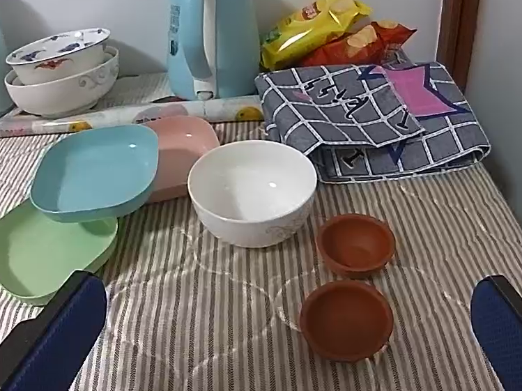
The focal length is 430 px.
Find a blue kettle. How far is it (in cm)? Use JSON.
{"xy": [212, 25], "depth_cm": 55.3}
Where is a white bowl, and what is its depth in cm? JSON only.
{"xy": [251, 192], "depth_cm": 44.3}
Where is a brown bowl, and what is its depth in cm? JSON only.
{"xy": [344, 318], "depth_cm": 32.2}
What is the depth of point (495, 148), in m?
0.68
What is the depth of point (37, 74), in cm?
53.1
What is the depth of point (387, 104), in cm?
53.7
